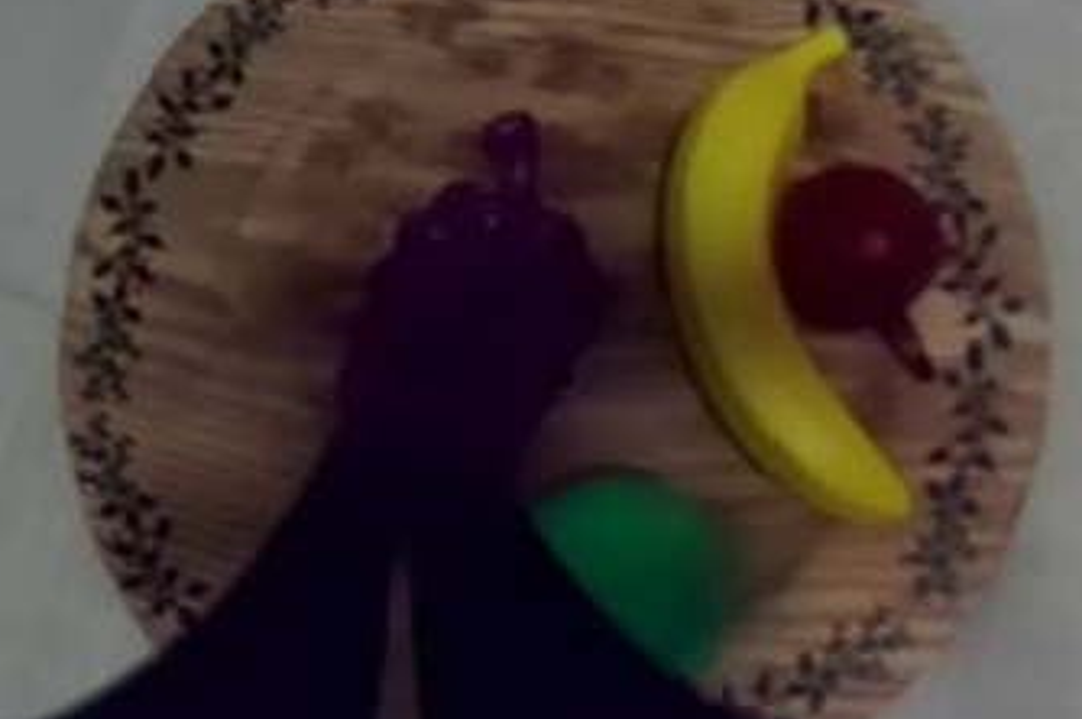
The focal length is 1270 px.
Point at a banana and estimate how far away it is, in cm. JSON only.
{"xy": [779, 406], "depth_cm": 32.6}
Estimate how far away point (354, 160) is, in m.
0.40
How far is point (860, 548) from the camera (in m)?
0.34
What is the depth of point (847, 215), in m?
0.33
